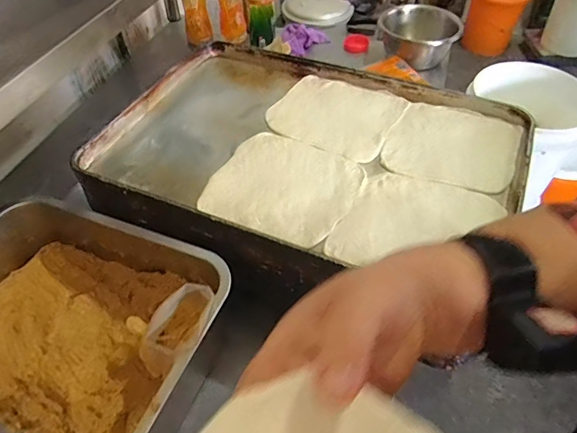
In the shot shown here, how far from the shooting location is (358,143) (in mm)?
685

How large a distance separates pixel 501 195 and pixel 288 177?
29.2cm

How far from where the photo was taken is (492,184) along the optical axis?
61.6 centimetres

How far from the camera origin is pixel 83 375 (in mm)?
552

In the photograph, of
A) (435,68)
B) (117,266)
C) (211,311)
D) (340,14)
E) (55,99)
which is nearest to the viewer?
(211,311)

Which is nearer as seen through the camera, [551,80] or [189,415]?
[189,415]

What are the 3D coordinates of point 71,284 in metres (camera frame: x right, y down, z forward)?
(-0.307, 0.096, 0.630)

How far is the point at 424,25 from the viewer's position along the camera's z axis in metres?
1.10

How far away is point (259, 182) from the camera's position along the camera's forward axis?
633 millimetres

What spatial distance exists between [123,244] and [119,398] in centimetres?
19.3

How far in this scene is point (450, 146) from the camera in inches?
26.52

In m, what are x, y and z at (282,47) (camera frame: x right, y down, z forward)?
(-0.014, -0.397, 1.046)

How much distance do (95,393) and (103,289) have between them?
0.464 feet

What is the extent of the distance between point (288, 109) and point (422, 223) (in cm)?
29.7

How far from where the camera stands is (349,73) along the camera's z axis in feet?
2.59

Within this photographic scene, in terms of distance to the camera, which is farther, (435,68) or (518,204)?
(435,68)

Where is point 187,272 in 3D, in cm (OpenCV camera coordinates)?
(-13.2, 7.3, 58.0)

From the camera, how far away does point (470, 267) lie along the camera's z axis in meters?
0.27

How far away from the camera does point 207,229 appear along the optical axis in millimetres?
586

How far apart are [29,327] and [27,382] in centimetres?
6.6

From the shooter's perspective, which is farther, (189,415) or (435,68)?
(435,68)

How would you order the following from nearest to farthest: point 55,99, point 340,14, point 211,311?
point 211,311 → point 55,99 → point 340,14

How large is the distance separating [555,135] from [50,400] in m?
1.17
